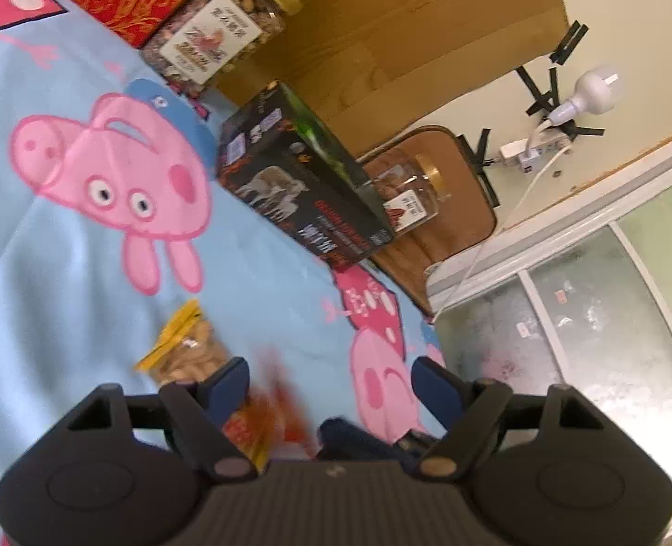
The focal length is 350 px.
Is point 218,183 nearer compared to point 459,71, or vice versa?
point 218,183

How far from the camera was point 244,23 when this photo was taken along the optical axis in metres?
0.257

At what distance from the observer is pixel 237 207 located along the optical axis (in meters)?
0.288

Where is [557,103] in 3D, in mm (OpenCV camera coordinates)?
(412, -320, 494)

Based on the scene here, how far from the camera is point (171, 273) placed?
0.629ft

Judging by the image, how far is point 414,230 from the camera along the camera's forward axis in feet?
2.319

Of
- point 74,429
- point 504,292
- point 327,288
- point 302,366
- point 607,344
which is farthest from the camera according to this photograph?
point 504,292

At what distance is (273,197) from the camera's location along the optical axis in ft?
0.996

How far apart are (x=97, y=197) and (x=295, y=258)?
202 mm

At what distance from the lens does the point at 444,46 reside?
0.415m

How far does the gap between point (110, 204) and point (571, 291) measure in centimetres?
80.3

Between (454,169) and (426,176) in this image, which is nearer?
(426,176)

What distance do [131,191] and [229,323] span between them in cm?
10.7

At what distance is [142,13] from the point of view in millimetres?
221

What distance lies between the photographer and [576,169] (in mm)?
641

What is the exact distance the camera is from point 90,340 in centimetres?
12.7

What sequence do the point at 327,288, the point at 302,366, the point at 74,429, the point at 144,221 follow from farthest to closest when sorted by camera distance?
the point at 327,288 > the point at 302,366 > the point at 144,221 > the point at 74,429

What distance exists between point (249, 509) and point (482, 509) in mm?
40

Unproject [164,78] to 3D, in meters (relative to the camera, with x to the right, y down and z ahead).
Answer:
(-0.170, -0.196, 0.276)

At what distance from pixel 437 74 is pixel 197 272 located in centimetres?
46.2

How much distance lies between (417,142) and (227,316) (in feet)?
1.502

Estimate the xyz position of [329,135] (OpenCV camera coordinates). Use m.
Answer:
(-0.008, -0.164, 0.393)
